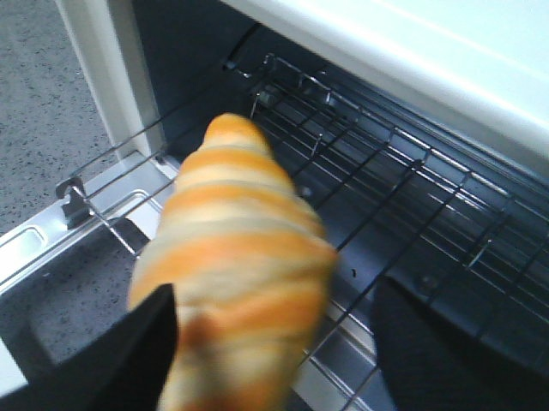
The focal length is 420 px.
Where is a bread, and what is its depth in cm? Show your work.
Pixel: (244, 256)
Edges: (151, 241), (320, 313)
Size in pixels = √((320 − 151)² + (313 − 241)²) = 184 px
Physical size ≈ 6.9 cm
Depth = focal length × physical size / size in pixels = 420 × 6.9 / 184 = 15.8 cm
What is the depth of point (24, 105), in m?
0.38
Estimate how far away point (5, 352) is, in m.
0.21
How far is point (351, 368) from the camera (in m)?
0.21
